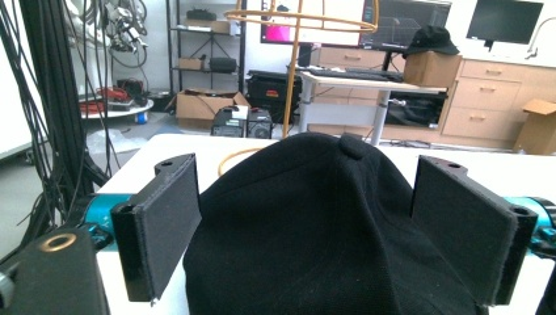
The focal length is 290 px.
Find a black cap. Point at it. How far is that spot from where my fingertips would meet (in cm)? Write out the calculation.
Where the fingertips would meet: pixel (302, 176), depth ≈ 11.4 cm
Black cap: pixel (432, 37), depth ≈ 150.7 cm
Forward = object depth − fingertip depth = 150.7 − 11.4 = 139.3 cm
Right of the fingertips ≈ 81.1 cm
Down from the fingertips ≈ -64.8 cm
Distance = √(forward² + right² + down²) = √(139.3² + 81.1² + (-64.8)²) = 173.7 cm
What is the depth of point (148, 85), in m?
3.084
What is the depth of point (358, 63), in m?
2.545
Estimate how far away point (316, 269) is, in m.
0.134
